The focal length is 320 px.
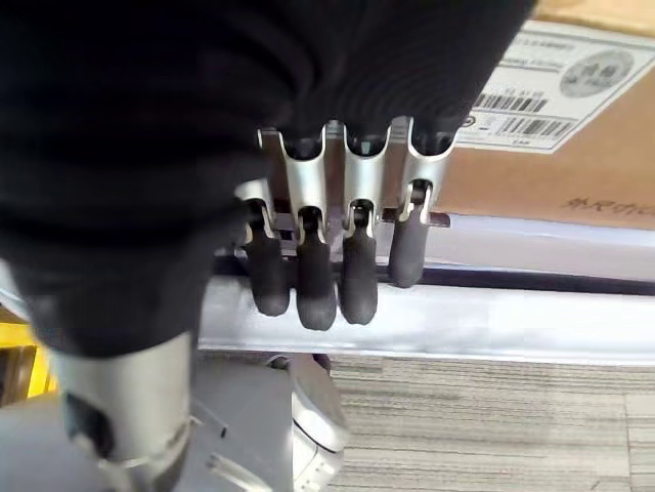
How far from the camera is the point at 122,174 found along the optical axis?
0.047 m

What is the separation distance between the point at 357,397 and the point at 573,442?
426mm

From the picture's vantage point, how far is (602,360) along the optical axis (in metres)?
0.146

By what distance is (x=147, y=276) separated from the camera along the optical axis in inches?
2.15

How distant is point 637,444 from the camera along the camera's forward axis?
0.617 m

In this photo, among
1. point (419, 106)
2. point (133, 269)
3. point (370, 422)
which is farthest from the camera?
point (370, 422)

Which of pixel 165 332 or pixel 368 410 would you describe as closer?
pixel 165 332

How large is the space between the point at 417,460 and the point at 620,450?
40.8 cm

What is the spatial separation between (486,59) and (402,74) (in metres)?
0.017

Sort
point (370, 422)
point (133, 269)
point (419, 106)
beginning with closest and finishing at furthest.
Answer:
point (133, 269) < point (419, 106) < point (370, 422)

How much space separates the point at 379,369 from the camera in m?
0.612

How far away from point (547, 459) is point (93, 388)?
807 mm

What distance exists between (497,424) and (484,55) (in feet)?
2.362

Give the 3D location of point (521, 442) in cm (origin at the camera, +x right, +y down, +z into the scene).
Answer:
(39.4, 33.9, 60.8)

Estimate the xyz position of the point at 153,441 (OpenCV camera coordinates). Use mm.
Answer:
(-37, 42, 75)

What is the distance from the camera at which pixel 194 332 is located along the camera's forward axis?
0.236ft

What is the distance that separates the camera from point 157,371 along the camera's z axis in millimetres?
64

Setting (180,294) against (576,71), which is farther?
(576,71)

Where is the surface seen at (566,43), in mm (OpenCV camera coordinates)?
(60, -52, 76)

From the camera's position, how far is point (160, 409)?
70 millimetres

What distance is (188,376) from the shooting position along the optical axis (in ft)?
0.244

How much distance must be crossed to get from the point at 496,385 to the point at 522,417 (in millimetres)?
74

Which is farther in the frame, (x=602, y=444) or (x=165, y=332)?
(x=602, y=444)
